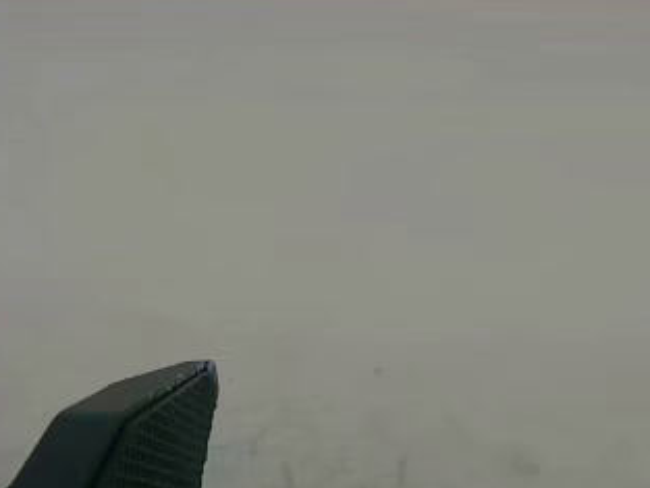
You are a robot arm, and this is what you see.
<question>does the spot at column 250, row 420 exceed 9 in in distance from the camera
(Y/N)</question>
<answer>N</answer>
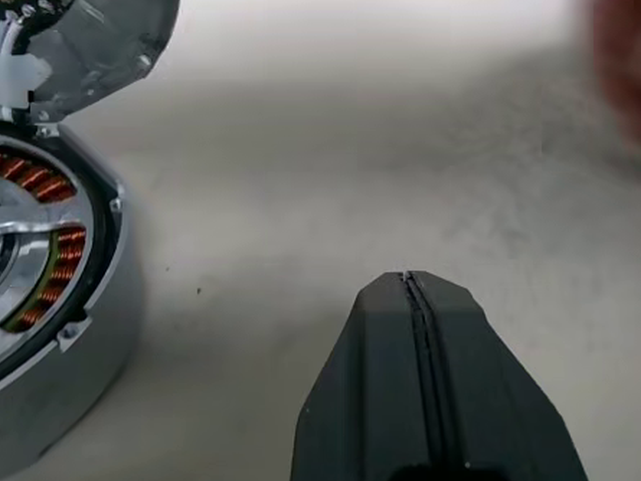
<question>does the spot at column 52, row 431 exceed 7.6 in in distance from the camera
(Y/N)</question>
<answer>N</answer>
